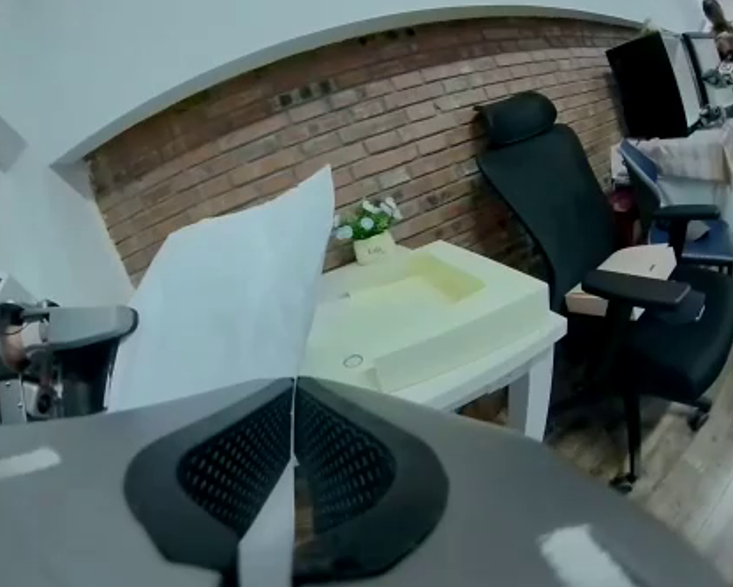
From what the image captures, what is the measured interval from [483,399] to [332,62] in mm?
1258

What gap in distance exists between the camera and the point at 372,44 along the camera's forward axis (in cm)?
66.4

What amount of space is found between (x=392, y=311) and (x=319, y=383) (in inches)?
16.55

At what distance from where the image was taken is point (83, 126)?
0.372m

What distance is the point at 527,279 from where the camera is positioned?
356mm

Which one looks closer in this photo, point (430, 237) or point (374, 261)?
point (374, 261)

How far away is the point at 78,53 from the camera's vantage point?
0.273 meters

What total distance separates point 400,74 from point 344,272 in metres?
0.686

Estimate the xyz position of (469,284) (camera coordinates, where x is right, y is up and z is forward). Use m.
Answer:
(0.160, 0.011, 0.421)

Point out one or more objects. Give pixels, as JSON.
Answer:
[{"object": "paper", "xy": [231, 286]}, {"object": "black office chair", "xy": [575, 242]}]

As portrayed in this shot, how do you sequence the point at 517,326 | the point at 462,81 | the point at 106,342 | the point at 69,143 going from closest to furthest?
the point at 106,342 → the point at 517,326 → the point at 69,143 → the point at 462,81

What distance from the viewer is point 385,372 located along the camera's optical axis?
0.323 metres

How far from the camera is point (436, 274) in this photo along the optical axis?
54.4cm

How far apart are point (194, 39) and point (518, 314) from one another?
3.006ft

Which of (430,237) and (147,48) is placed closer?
(147,48)

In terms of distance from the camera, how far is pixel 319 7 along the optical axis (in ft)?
1.547

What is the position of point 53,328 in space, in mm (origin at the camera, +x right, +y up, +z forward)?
(-250, -43, 127)

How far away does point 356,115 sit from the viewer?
731mm
